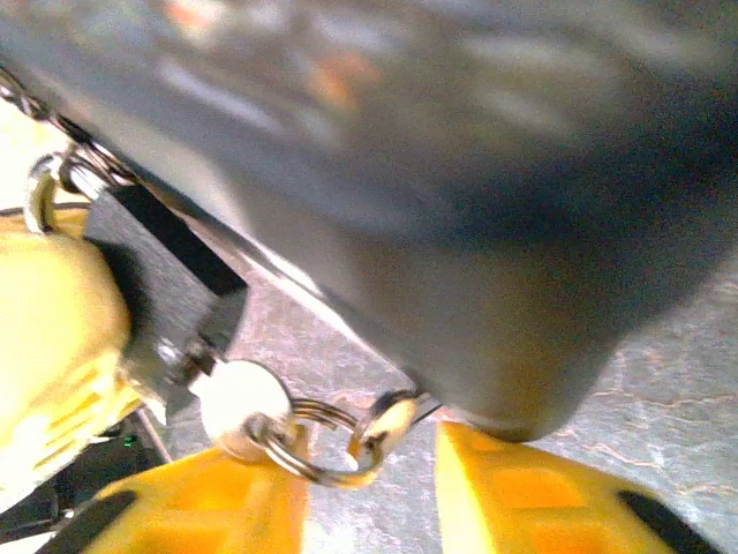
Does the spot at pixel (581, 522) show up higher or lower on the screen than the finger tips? lower
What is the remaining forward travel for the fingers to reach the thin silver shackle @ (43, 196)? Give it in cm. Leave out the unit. 0.9
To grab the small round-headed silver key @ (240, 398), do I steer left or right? left
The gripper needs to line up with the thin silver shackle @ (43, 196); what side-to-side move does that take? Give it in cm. left: 5.9
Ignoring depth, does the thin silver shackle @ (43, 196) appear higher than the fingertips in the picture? yes
